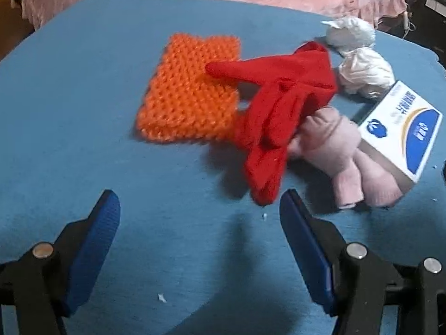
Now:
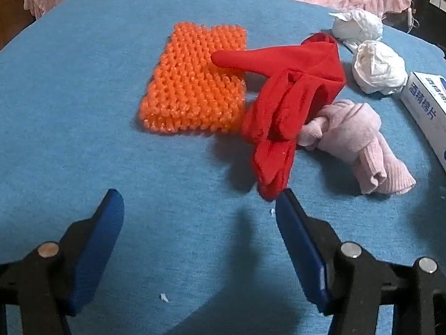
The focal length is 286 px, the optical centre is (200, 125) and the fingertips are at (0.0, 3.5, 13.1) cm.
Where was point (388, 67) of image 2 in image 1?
[379, 74]
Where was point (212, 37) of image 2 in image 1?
[206, 48]
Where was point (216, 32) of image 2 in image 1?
[211, 42]
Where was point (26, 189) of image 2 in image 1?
[27, 197]
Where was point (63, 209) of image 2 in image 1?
[63, 216]
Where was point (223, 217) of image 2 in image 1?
[216, 222]
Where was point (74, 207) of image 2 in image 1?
[73, 213]
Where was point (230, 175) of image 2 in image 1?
[223, 182]
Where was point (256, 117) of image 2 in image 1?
[248, 125]
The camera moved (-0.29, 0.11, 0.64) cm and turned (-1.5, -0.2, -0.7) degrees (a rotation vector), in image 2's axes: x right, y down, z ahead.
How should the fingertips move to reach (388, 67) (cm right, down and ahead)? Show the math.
In image 1: (379, 74)
Lens distortion: too large to triangulate
Depth ≈ 20.3 cm
Right of the camera ≈ 16.1 cm
Down from the camera ≈ -5.0 cm
From the fingertips = (right, down, depth) - fingertips = (16.1, -5.0, 20.3) - (0.0, 3.5, 13.1) = (16.1, -8.5, 7.2) cm
Is that point where the fingertips would close? no
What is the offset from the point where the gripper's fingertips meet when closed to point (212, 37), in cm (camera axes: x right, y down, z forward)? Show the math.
In image 1: (206, 48)
Lens distortion: small
Without the rotation = (206, 48) rotated by (1.5, 0.2, 0.7) degrees = (208, 40)
Disparity in x = 208 - 212 = -4 px, too small to triangulate
Depth ≈ 24.0 cm
Right of the camera ≈ 1.0 cm
Down from the camera ≈ -7.6 cm
From the fingertips = (right, down, depth) - fingertips = (1.0, -7.6, 24.0) - (0.0, 3.5, 13.1) = (1.0, -11.1, 10.9) cm
Is that point where the fingertips would close? no
